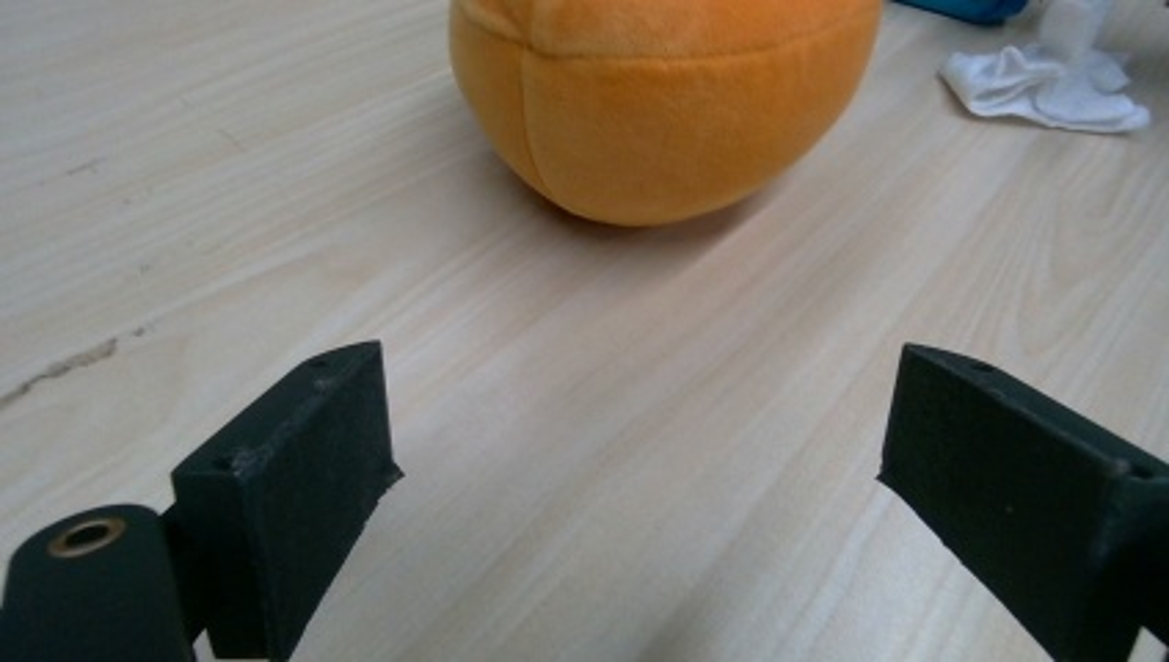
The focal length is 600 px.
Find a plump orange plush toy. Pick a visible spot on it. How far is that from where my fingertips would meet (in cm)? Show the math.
Where the fingertips would meet: at (635, 371), depth ≈ 11.4 cm
Plump orange plush toy: at (652, 103), depth ≈ 14.2 cm
Ahead = object depth − fingertip depth = 14.2 − 11.4 = 2.8 cm
Right of the fingertips ≈ 0.6 cm
Down from the fingertips ≈ -6.2 cm
Straight-line distance = √(ahead² + right² + down²) = √(2.8² + 0.6² + (-6.2)²) = 6.8 cm
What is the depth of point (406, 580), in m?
0.138
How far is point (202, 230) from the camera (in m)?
0.195
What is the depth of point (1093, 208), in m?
0.245
